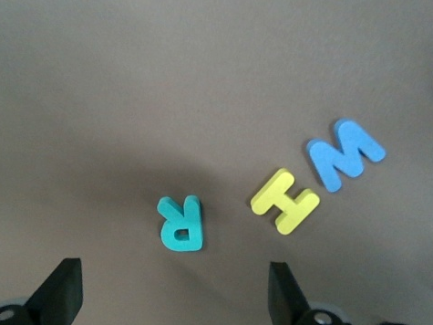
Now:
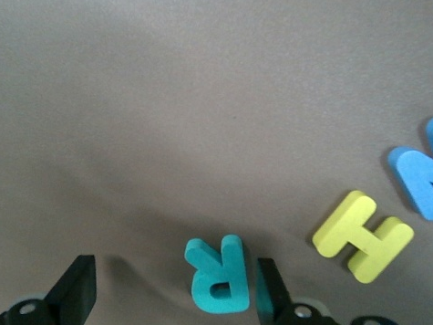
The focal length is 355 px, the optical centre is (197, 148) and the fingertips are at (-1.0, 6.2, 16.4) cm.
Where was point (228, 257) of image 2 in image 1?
[188, 211]
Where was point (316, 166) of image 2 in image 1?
[255, 149]
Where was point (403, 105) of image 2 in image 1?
[318, 108]
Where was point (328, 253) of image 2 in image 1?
[259, 211]
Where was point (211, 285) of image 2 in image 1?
[175, 231]
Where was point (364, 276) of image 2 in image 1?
[284, 229]
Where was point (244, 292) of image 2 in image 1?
[199, 237]
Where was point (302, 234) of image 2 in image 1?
[242, 197]
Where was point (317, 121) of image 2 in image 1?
[258, 116]
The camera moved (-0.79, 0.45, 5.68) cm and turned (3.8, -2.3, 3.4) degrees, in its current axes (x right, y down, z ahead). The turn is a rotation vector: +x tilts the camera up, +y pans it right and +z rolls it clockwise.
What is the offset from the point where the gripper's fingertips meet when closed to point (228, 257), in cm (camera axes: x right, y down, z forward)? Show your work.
Same point in image 1: (188, 211)
Lens distortion: small
Without the rotation = (188, 211) rotated by (-3.8, 2.3, -3.4) degrees = (207, 236)
Parallax in x = 207 - 228 = -21 px
Pixels from centre = 207 - 197 = 10 px
Depth = (focal length × move right - pixels from centre × move ahead) / parallax = (355 × (-0.79) - 10 × 5.68) / (-21) = (-280.45 - 56.8) / (-21) = -337.25 / (-21) = 16.1 cm
Right of the camera = (x - centre x) × depth / focal length = (228 - 197) × 16.1 / 355 = 1.4 cm
Down from the camera = (y - centre y) × depth / focal length = (257 - 148) × 16.1 / 355 = 4.9 cm
Offset = (right, down, depth) - fingertips = (1.4, 4.9, 16.1) - (-1.0, 6.2, 16.4) = (2.4, -1.3, -0.3) cm
Between the fingers? maybe
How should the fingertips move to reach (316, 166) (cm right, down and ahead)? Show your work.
Same point in image 1: (255, 149)
Lens distortion: small
Without the rotation = (255, 149) rotated by (-3.8, 2.3, -3.4) degrees = (271, 169)
Parallax in x = 271 - 316 = -45 px
Pixels from centre = 271 - 197 = 74 px
Depth = (focal length × move right - pixels from centre × move ahead) / parallax = (355 × (-0.79) - 74 × 5.68) / (-45) = (-280.45 - 420.32) / (-45) = -700.77 / (-45) = 15.6 cm
Right of the camera = (x - centre x) × depth / focal length = (316 - 197) × 15.6 / 355 = 5.2 cm
Down from the camera = (y - centre y) × depth / focal length = (166 - 148) × 15.6 / 355 = 0.8 cm
Offset = (right, down, depth) - fingertips = (5.2, 0.8, 15.6) - (-1.0, 6.2, 16.4) = (6.2, -5.4, -0.8) cm
Between the fingers? no
